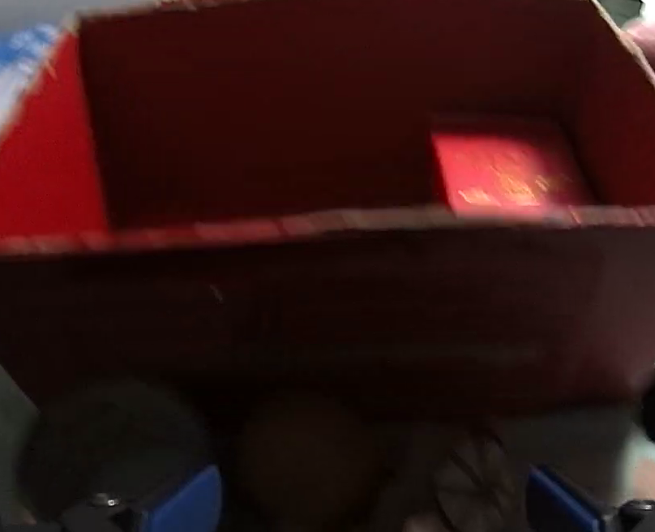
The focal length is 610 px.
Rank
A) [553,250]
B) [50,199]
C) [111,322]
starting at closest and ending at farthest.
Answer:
[553,250], [111,322], [50,199]

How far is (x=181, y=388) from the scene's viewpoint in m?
0.240

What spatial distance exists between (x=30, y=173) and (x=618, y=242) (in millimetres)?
256

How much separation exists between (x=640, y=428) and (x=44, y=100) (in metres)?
0.328

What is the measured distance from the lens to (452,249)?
0.563 ft

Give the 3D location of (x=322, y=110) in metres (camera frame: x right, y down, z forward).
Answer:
(-0.004, -0.092, 0.351)

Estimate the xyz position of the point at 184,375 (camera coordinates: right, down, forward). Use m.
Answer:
(-0.057, 0.043, 0.233)

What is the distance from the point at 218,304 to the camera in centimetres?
19.8

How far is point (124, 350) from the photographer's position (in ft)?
0.733

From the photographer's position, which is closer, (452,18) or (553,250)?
(553,250)

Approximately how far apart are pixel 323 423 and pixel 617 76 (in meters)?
0.215

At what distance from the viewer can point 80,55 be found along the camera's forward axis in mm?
310

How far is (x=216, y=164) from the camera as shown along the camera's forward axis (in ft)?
1.243

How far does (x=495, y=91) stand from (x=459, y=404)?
0.605ft

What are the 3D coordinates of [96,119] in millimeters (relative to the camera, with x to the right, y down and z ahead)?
(-139, -89, 339)

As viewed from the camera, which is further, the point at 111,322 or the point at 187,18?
the point at 187,18

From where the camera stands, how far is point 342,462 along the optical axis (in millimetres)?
198

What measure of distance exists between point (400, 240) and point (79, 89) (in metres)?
0.235

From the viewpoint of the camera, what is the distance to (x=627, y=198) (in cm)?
25.7

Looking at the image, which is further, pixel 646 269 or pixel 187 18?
pixel 187 18

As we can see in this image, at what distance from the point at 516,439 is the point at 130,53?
0.973 feet

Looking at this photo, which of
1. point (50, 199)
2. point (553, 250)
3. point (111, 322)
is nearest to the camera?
point (553, 250)

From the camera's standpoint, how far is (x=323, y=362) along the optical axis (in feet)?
0.723
